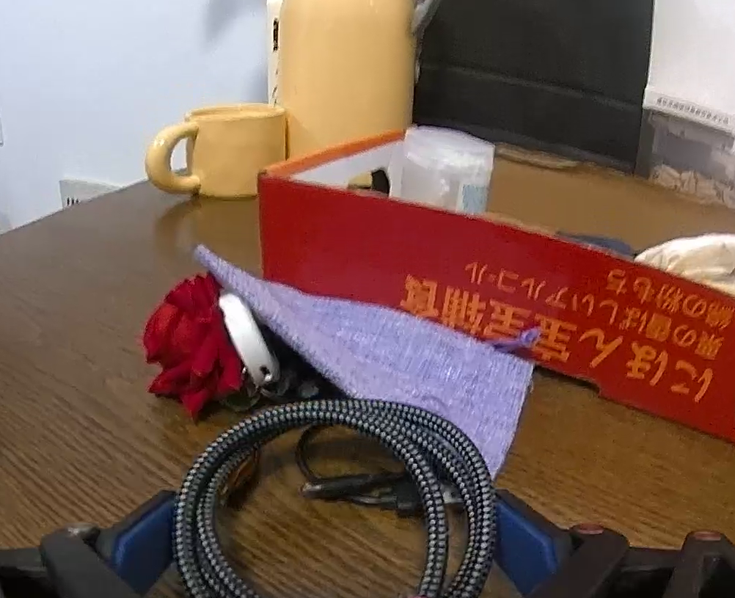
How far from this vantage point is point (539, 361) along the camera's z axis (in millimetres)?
247

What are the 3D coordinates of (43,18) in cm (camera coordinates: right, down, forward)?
(-76.1, -71.5, 103.0)

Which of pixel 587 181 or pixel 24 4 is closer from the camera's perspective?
pixel 587 181

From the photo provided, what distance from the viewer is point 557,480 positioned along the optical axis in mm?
190

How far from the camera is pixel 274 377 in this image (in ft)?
0.68

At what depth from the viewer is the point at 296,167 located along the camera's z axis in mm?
304

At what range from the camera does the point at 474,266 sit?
0.799 feet

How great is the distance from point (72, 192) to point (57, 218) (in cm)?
88.3

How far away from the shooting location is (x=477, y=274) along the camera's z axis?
0.24 meters

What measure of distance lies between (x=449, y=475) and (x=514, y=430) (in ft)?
0.31

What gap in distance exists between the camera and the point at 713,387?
20.8 centimetres

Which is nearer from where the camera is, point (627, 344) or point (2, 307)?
point (627, 344)

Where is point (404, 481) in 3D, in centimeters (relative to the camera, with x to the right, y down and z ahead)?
(1.3, 6.1, 17.7)

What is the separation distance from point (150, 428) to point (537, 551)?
159 millimetres

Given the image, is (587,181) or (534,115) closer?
(587,181)

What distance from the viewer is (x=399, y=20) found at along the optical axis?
47.3 centimetres

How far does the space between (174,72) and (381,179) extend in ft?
2.32

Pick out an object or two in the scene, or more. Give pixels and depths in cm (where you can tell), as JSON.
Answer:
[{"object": "thin black cord", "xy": [356, 487]}, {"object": "coiled braided cable", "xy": [334, 516]}, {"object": "red cardboard box", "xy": [554, 311], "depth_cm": 23.3}, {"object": "purple knitted cloth", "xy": [393, 355], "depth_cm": 24.1}]
